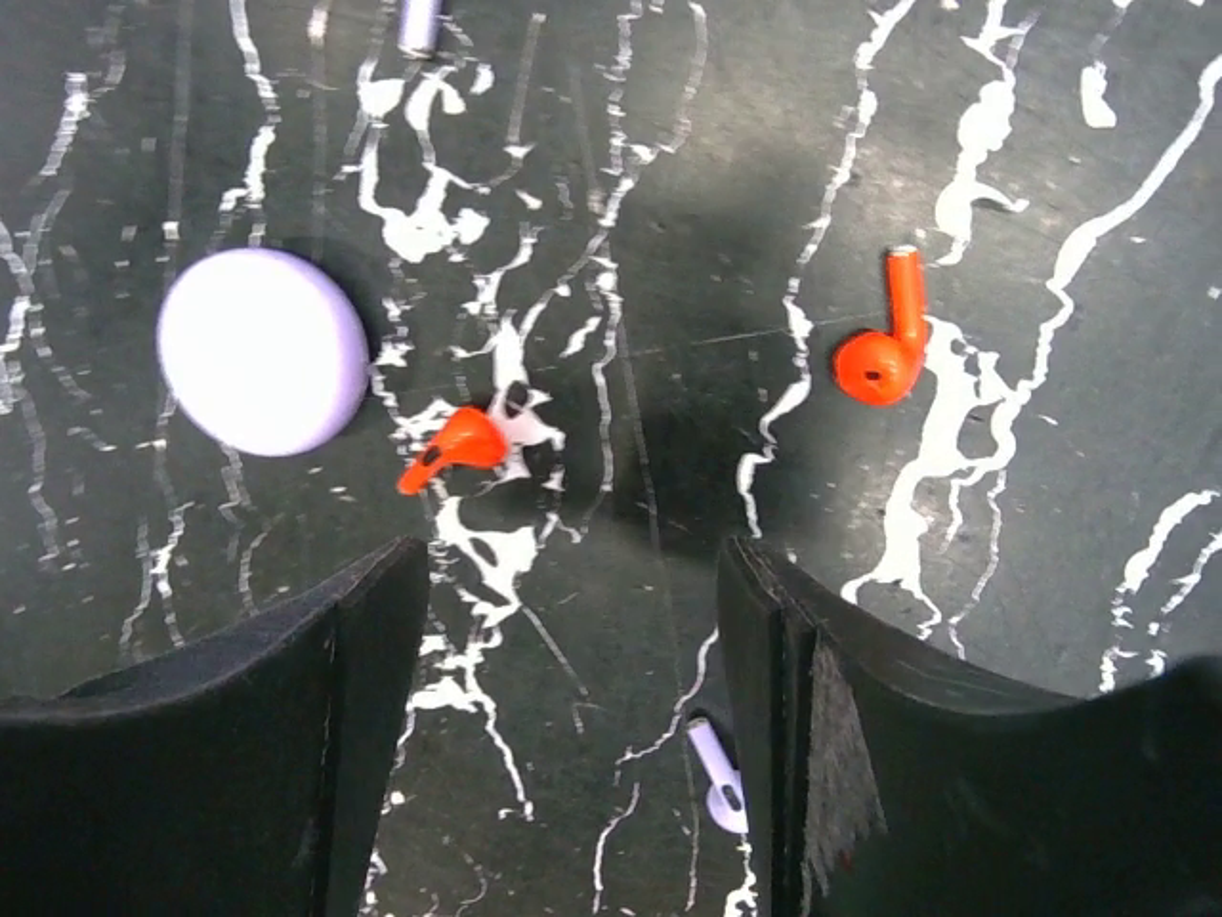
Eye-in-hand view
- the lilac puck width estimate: 50 millimetres
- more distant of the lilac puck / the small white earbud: The small white earbud
